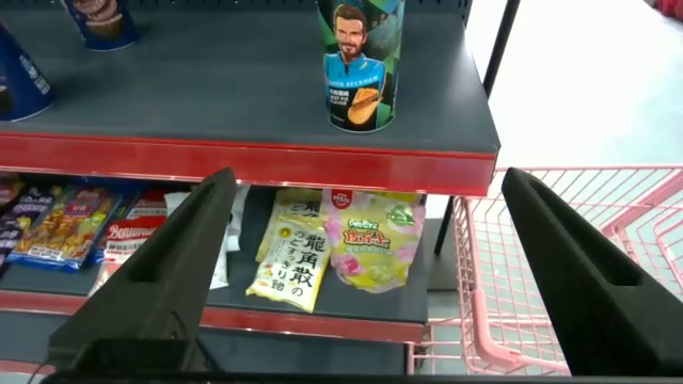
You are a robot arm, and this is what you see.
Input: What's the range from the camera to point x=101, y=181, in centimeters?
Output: 82.2
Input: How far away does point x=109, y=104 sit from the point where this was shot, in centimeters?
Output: 35.3
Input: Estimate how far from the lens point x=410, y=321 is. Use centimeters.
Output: 63.3
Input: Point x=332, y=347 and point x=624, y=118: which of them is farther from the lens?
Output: point x=624, y=118
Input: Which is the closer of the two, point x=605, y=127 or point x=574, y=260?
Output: point x=574, y=260
